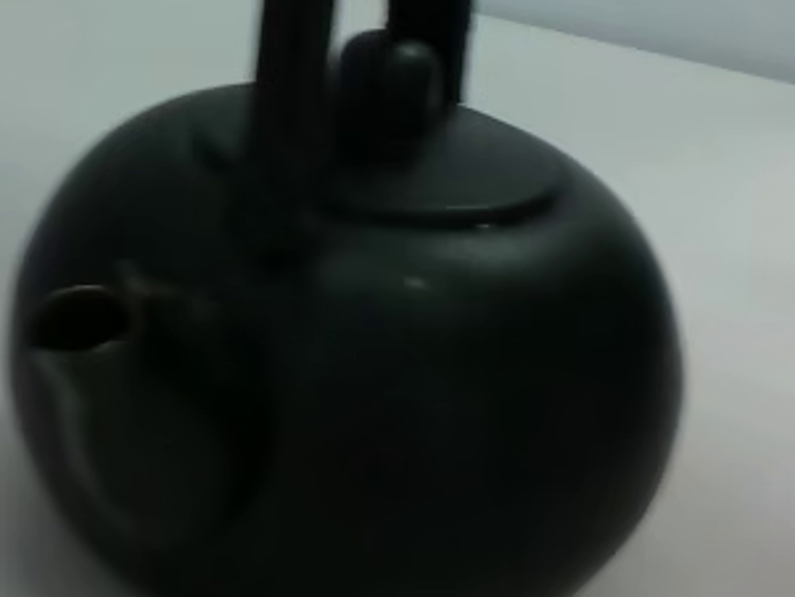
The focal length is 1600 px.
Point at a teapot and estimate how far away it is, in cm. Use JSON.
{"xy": [381, 381], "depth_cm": 26.7}
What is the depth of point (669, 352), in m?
0.30
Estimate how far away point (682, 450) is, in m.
0.39
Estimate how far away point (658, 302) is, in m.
0.30
